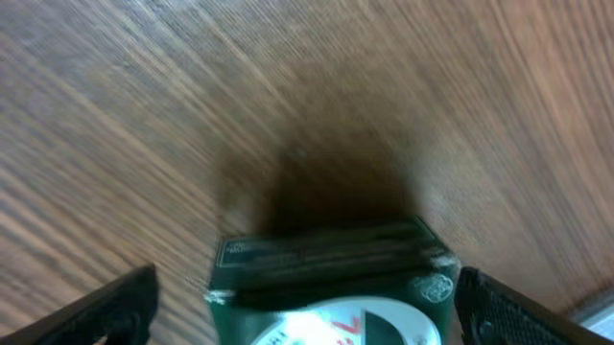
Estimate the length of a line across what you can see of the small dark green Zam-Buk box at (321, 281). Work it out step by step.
Physical size: about 6.1 cm
Opposite edges: (210, 281), (455, 281)
Size in the image = 455 - 210 = 245 px
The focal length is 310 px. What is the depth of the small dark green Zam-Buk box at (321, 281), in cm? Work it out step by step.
Depth = focal length * physical size / size in the image = 310 * 6.1 / 245 = 7.7 cm
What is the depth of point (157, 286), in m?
0.097
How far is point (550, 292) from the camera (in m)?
0.123
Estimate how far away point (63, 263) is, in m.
0.093
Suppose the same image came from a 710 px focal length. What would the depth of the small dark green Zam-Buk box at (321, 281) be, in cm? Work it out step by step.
Depth = focal length * physical size / size in the image = 710 * 6.1 / 245 = 17.7 cm
